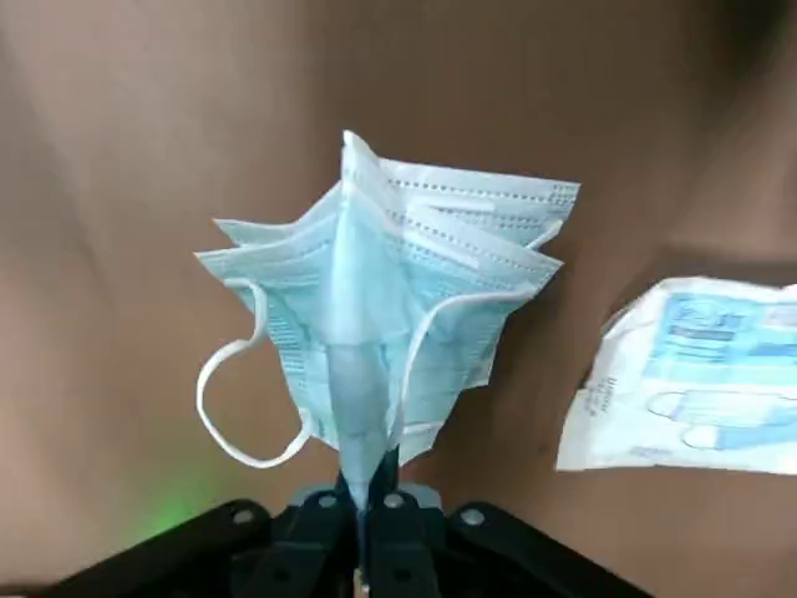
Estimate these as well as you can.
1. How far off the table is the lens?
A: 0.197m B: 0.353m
A
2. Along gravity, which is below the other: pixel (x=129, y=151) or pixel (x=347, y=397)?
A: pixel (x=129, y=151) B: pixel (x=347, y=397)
A
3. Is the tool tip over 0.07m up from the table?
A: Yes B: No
A
